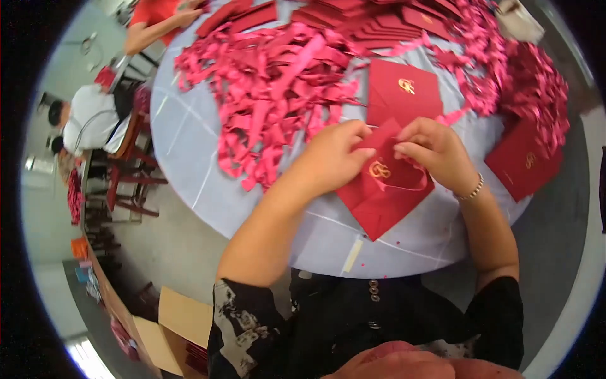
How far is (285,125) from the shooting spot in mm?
287

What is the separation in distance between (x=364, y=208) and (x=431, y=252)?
14.8 centimetres

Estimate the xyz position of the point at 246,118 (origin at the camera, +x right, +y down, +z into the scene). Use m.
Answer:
(-0.122, -0.119, 0.294)

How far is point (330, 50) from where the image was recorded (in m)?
0.26

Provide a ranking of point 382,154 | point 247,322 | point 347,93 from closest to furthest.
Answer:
point 247,322
point 382,154
point 347,93

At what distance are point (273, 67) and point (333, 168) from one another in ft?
0.72

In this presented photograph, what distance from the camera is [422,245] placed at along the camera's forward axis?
28.2 centimetres

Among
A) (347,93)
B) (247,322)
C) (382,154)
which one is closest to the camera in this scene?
(247,322)

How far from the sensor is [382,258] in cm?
29.1

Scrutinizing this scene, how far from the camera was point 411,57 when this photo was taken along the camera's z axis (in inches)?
11.82

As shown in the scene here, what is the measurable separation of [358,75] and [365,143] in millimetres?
154

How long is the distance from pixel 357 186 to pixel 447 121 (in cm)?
22.0

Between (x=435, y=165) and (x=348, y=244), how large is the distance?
176 millimetres

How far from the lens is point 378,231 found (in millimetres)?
289

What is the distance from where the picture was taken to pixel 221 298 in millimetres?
215

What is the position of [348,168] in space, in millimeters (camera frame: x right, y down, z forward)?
(32, -24, 214)

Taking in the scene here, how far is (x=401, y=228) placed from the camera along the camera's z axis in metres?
0.29

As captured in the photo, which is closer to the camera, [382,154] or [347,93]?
[382,154]

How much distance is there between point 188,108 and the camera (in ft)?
1.16

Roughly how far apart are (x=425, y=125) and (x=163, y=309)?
3.246 feet

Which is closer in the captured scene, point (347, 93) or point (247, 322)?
point (247, 322)

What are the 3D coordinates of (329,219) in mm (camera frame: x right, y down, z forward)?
(16, 47, 303)
